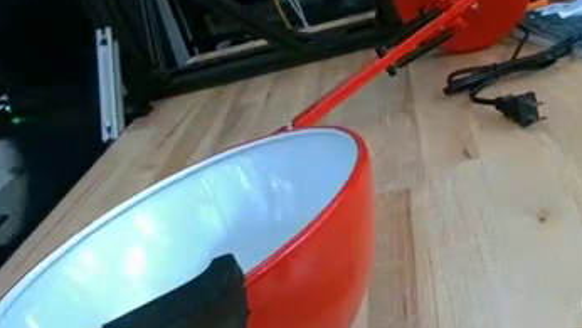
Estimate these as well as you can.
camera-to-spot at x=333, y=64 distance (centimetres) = 70
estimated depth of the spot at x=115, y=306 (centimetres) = 18
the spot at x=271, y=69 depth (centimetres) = 76
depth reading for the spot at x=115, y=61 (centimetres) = 75
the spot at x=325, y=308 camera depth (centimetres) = 13
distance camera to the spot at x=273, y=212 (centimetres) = 19
